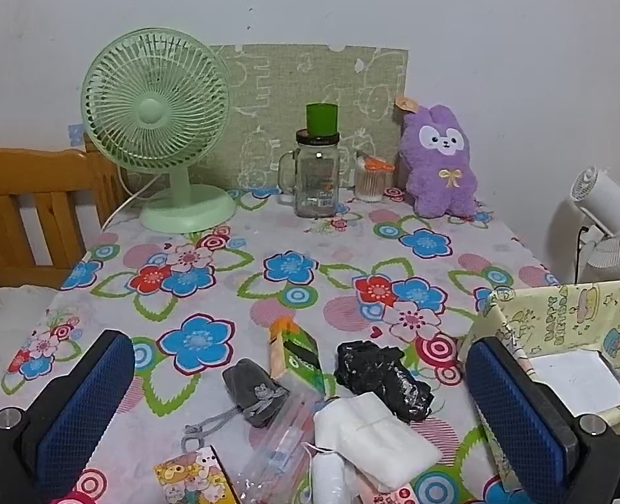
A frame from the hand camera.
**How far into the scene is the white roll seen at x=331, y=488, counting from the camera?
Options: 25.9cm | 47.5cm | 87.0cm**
25.9cm

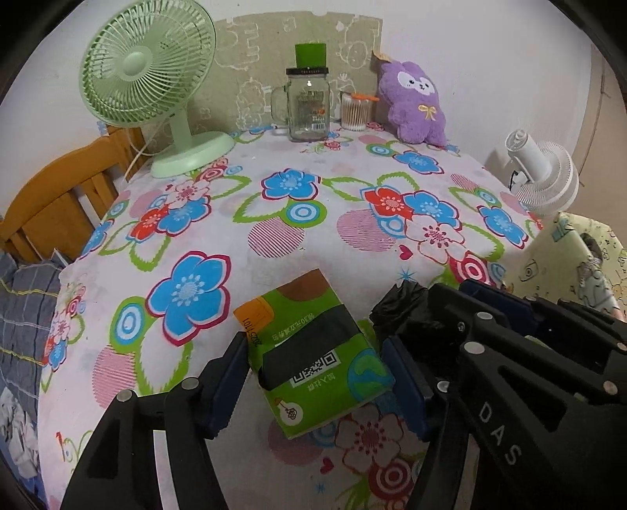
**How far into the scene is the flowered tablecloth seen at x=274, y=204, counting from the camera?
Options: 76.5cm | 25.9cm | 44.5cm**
25.9cm

